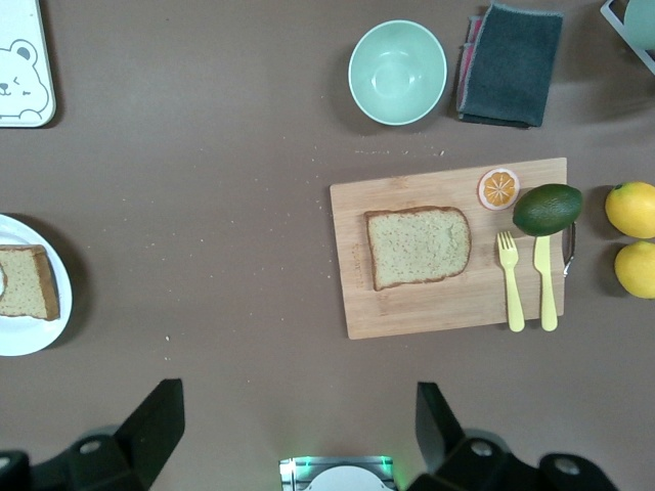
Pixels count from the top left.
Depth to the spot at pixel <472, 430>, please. Its depth is about 66.2 centimetres.
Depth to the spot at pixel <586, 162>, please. Its depth is about 55.3 centimetres.
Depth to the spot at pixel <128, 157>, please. Its depth is about 56.2 centimetres.
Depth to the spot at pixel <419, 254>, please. Its depth is about 55.7 centimetres.
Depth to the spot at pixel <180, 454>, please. Its depth is about 68.4 centimetres.
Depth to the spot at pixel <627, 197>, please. Its depth is about 52.3 centimetres.
